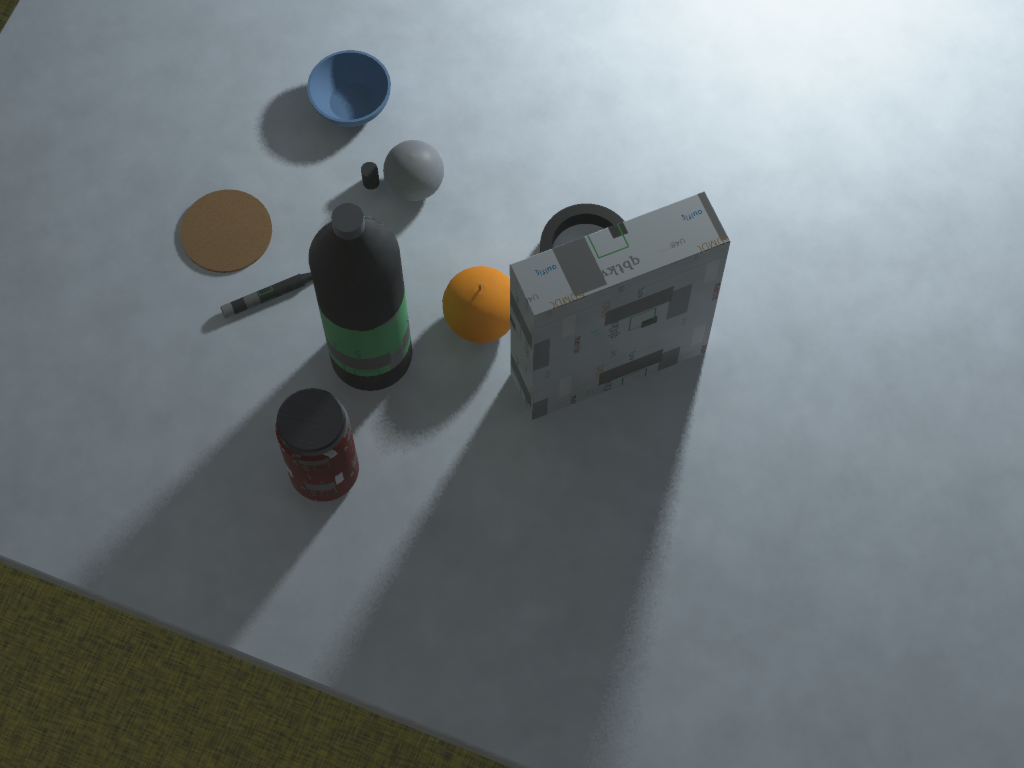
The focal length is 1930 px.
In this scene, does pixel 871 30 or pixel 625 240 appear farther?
pixel 871 30

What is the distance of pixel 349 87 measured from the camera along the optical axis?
2.181 meters

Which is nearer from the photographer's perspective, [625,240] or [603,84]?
[625,240]

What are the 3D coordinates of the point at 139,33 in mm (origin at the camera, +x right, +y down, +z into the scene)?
(-428, -403, 2215)

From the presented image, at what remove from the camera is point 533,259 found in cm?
180.9

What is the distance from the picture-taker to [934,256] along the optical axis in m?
2.101

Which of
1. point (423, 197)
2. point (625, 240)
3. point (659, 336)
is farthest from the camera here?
point (423, 197)

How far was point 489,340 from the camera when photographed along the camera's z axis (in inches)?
79.84

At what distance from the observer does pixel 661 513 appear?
1.988 meters

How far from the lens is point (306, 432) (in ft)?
6.130

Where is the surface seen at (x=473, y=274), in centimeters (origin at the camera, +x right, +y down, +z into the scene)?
(-4.0, -11.5, 201.5)

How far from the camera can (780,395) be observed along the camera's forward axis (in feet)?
6.687

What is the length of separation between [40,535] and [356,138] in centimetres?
56.1

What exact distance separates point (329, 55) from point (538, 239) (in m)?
0.318

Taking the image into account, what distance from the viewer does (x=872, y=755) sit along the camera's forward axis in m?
1.890

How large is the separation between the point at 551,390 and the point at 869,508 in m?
0.351

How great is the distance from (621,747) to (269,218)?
2.275 feet
